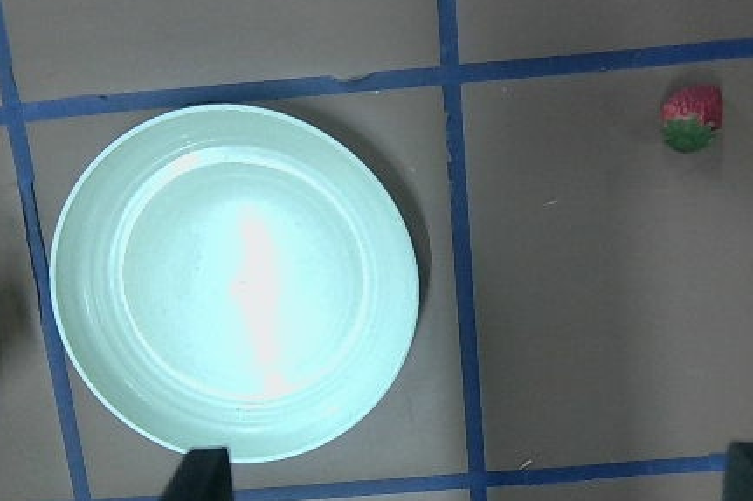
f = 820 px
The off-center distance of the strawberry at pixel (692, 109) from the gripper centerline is 121 millimetres to the right.
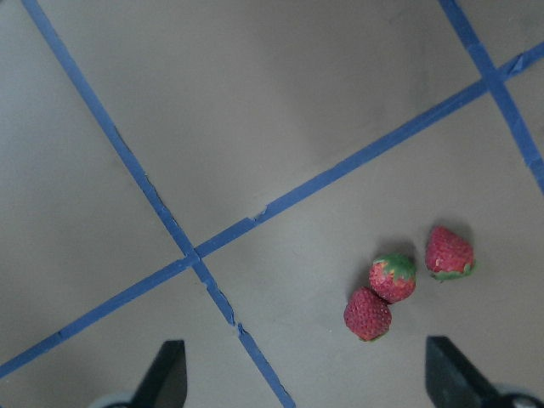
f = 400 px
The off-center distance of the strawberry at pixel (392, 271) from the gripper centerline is 66 millimetres to the right.
